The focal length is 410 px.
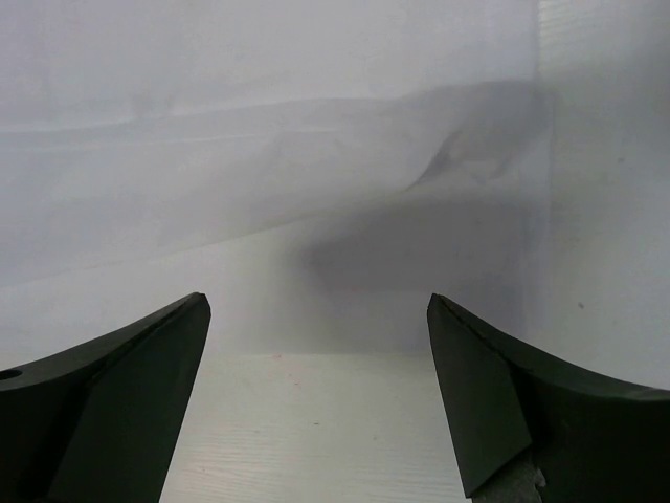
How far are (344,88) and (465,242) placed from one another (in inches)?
3.36

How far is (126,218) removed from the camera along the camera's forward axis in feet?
0.737

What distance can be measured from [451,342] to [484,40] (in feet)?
0.371

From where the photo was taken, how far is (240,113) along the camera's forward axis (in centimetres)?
18.6

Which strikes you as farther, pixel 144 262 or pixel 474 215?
pixel 144 262

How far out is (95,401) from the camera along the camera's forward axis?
0.260 ft

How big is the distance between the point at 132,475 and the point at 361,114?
0.149 metres

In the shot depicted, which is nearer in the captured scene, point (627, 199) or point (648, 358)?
point (627, 199)

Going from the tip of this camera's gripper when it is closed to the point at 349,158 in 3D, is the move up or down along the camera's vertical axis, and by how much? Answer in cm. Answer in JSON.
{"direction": "up", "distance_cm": 6.1}

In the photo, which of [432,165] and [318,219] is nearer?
[432,165]

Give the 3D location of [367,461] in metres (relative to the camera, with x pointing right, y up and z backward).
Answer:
(0.020, -0.128, -0.256)

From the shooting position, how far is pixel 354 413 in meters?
0.242

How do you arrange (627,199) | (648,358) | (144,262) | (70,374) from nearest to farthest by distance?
(70,374), (627,199), (648,358), (144,262)

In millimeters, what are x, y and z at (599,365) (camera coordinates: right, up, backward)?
(126, -51, -194)

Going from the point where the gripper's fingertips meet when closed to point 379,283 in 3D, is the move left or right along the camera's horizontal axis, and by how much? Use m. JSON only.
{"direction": "right", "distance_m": 0.028}

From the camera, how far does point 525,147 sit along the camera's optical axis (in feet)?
0.539

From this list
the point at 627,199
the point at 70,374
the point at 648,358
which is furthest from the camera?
the point at 648,358

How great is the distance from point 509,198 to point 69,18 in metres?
0.214

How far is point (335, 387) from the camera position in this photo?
237 mm

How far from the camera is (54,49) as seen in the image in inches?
7.65

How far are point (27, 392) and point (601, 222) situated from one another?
0.193 metres

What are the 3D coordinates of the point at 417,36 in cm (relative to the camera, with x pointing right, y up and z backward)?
(3.2, 8.6, -15.7)

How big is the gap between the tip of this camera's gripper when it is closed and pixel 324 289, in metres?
0.064

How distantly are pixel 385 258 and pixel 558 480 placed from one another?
0.136m

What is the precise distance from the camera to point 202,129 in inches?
7.61

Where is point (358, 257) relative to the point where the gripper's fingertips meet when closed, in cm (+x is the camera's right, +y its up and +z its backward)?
(1.8, 1.7, -5.1)

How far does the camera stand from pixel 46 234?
24.3 centimetres
